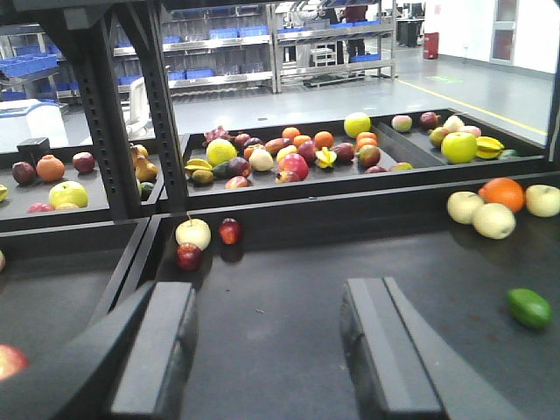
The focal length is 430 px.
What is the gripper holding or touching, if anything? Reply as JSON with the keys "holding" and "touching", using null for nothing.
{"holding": null, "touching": null}
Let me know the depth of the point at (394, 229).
1067 mm
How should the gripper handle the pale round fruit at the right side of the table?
Grip gently around the sides
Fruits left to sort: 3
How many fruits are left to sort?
There are 3 fruits left to sort.
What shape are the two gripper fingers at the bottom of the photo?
Long, straight and blocky
